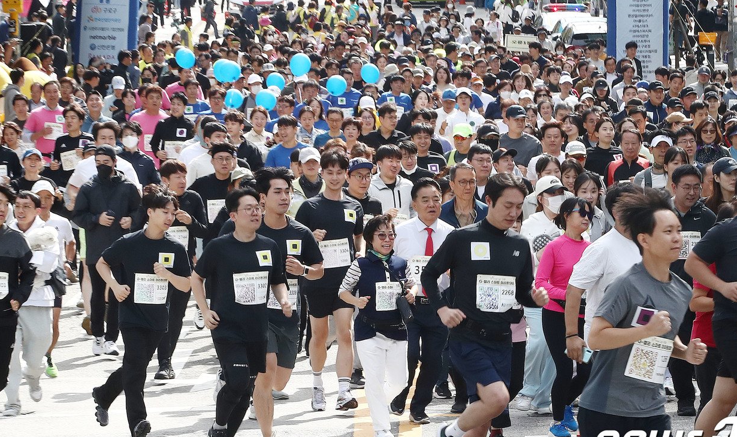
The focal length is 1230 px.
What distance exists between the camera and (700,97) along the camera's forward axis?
20431mm

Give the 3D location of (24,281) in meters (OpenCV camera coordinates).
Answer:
(-2.58, 0.47, 9.14)

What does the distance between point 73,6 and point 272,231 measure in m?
23.6

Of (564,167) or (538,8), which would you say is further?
(538,8)

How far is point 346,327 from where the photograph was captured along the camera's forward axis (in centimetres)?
995

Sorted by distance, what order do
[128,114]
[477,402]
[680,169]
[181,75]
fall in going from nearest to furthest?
1. [477,402]
2. [680,169]
3. [128,114]
4. [181,75]

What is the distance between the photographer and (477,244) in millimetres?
7534

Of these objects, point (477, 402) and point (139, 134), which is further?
point (139, 134)

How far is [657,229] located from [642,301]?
34cm

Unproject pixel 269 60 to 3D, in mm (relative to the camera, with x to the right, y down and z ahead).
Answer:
(-2073, -3320, 25786)

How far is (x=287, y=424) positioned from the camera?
9.47m

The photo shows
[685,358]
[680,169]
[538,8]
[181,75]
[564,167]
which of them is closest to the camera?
[685,358]

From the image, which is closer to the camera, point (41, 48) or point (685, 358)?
point (685, 358)

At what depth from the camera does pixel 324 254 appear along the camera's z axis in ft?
33.0

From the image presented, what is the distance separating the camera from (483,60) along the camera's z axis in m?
21.8

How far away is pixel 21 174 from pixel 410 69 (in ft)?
23.0

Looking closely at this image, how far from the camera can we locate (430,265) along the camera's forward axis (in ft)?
25.1

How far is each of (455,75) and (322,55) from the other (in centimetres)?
760

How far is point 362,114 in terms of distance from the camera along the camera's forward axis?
1480cm

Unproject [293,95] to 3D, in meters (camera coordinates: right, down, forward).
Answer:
(-1.10, -1.80, 17.95)

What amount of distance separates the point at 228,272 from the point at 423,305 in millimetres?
1758

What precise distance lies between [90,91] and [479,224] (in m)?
12.7

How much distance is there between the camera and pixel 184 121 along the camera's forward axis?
15.1 m
